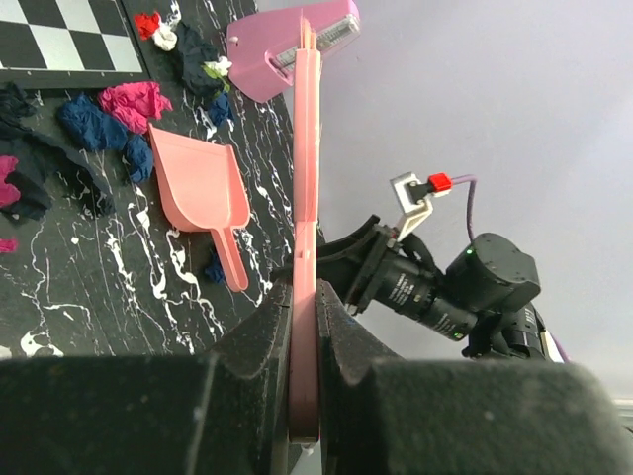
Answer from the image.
The point at column 34, row 348 — depth?
(a) 16.2 centimetres
(b) 53.8 centimetres
(c) 29.5 centimetres
c
Tell me by how much the point at column 326, row 94 is farther from the camera than the point at column 606, row 84.
(a) 11.4 centimetres
(b) 29.0 centimetres
(c) 46.3 centimetres
(d) 18.2 centimetres
d
am i right that the point at column 502, row 141 is further from camera than the point at column 251, row 303
(a) No
(b) Yes
b
How far is the point at column 599, row 79 from me, looking through this camera?
(a) 55.9 centimetres
(b) 34.7 centimetres
a
What's the depth of the point at column 548, row 266 in this frame?
(a) 35.0 centimetres
(b) 67.8 centimetres
b
Let me check the distance from the point at column 251, row 303 to the point at column 599, row 79.
(a) 35.8 centimetres
(b) 60.1 centimetres
b
